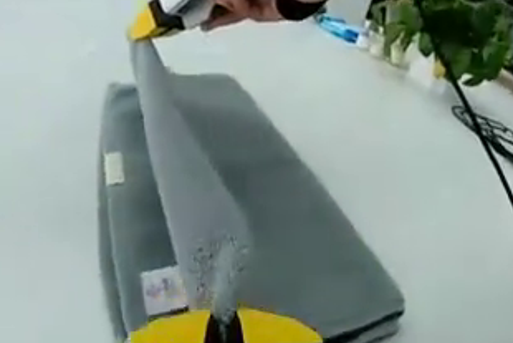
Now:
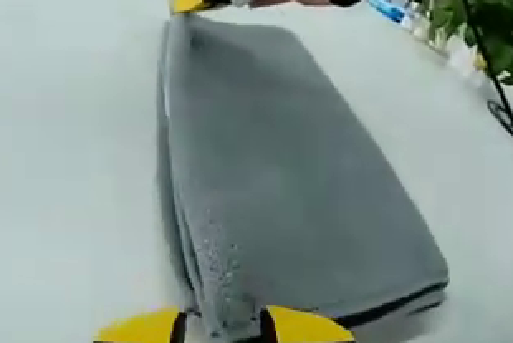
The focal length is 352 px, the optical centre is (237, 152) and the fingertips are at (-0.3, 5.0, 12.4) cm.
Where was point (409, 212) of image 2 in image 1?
[355, 246]
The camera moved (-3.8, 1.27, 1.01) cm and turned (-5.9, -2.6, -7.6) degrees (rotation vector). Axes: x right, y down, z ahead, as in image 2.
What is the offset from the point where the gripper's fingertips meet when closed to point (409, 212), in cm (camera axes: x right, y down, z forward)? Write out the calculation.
Same point in image 1: (355, 246)
Lens distortion: too large to triangulate
Depth by eye: about 24.9 cm
Right of the camera: about 13.5 cm
Down from the camera: about 4.7 cm
From the fingertips = (right, down, depth) - fingertips = (13.5, 4.7, 24.9) - (-0.3, 5.0, 12.4) = (13.8, -0.3, 12.5) cm
If I closed now, would that point be between the fingertips? no
